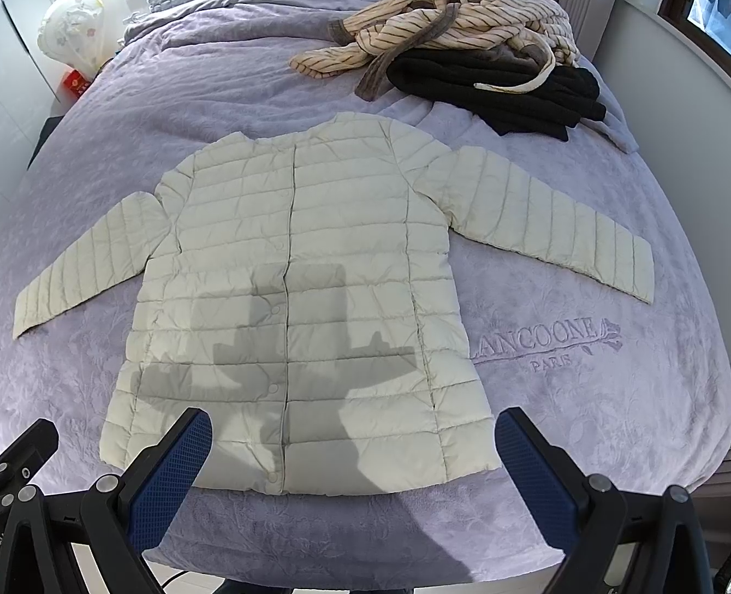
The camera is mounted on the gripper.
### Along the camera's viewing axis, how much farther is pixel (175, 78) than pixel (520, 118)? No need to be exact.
20 cm

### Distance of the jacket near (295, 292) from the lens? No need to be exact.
35 cm

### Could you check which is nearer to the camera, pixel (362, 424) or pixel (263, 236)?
pixel (362, 424)

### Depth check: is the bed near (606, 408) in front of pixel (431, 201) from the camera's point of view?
yes

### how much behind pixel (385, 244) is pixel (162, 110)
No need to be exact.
19 cm

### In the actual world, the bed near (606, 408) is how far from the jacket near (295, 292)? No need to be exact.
37 cm

